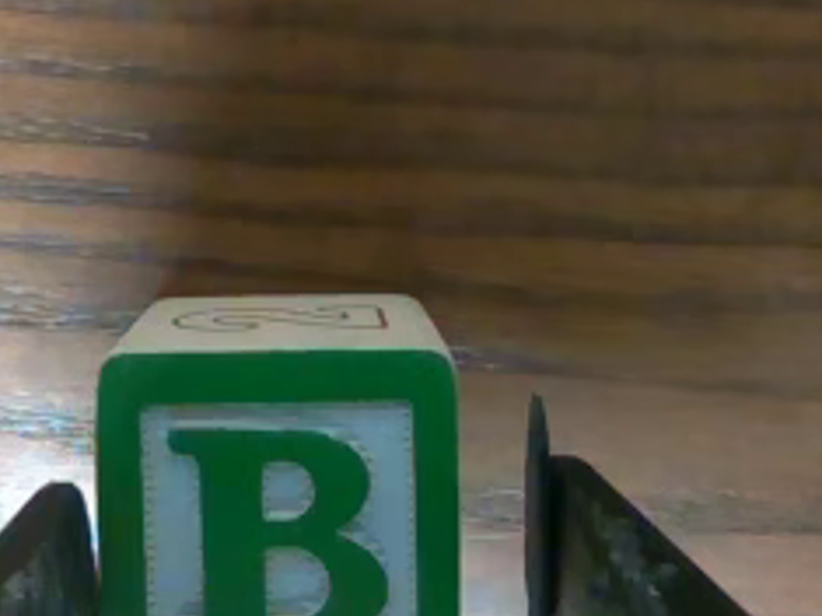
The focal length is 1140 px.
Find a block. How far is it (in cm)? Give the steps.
Pixel: (278, 397)
Opposite edges: (99, 501), (456, 495)
Apparent size = √((456 − 99)² + (501 − 495)²) = 357 px
Physical size ≈ 2.8 cm
Distance from the camera = focal length × physical size / apparent size = 1140 × 2.8 / 357 = 8.9 cm
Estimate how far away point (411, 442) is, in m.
0.088
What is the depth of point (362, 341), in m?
0.094
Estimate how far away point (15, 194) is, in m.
0.125
